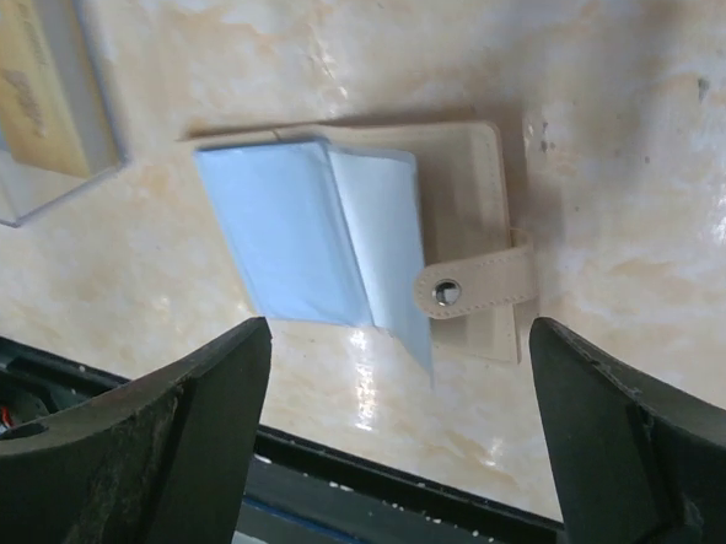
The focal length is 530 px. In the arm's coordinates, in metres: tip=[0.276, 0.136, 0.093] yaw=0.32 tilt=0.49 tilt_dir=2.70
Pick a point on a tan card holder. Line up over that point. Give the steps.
Tan card holder: pixel (477, 280)
Where the gripper would land: (435, 272)
Offset right in the picture ≈ 0.014 m
Offset up in the picture ≈ -0.003 m
Picture right, in the arm's axes = (cos(yaw), sin(yaw)) = (cos(0.32), sin(0.32)) = (0.949, 0.315)
Picture up, in the arm's axes = (-sin(yaw), cos(yaw)) = (-0.315, 0.949)
Move = offset right × picture right + offset up × picture up = 0.014 × (0.949, 0.315) + (-0.003) × (-0.315, 0.949) = (0.014, 0.002) m
New position = tip + move = (0.276, 0.136) + (0.014, 0.002) = (0.290, 0.138) m
Distance to move = √(0.014² + 0.002²) = 0.014 m
Lined up before moving (within 0.02 m)? 0.014 < 0.02, so yes
